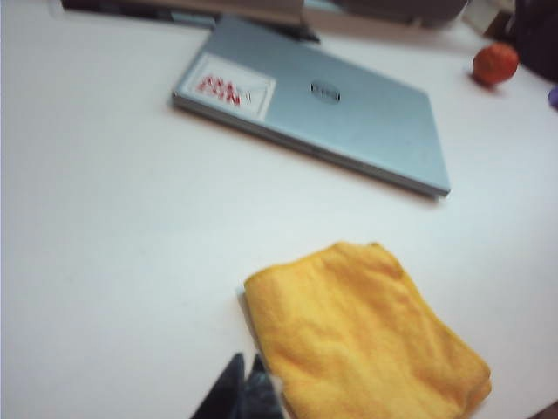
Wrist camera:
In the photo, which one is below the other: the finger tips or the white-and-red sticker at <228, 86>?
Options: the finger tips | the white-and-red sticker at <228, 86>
the finger tips
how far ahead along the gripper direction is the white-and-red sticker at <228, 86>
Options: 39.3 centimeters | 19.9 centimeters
39.3 centimeters
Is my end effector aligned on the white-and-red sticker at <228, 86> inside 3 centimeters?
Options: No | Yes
No
